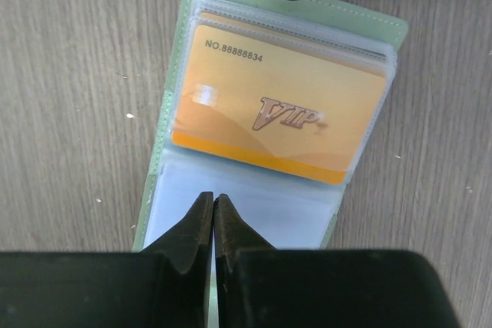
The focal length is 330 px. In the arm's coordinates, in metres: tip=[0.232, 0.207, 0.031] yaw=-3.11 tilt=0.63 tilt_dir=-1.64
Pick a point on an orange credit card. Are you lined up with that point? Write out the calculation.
Orange credit card: pixel (278, 105)
Going straight down, the gripper lands at: (209, 183)
Gap right in the image ≈ 0.030 m
Gap up in the image ≈ 0.043 m
Image right, in the arm's axes = (cos(yaw), sin(yaw)) = (cos(-3.11), sin(-3.11)) = (-1.000, -0.032)
Image up, in the arm's axes = (-sin(yaw), cos(yaw)) = (0.032, -1.000)
Move = gap right × image right + gap up × image up = 0.030 × (-1.000, -0.032) + 0.043 × (0.032, -1.000) = (-0.029, -0.044) m
Target = tip + move = (0.232, 0.207) + (-0.029, -0.044) = (0.203, 0.163) m
Distance to move = √((-0.029)² + (-0.044)²) = 0.053 m
Lined up (within 0.02 m)? 0.053 ≥ 0.02, so no
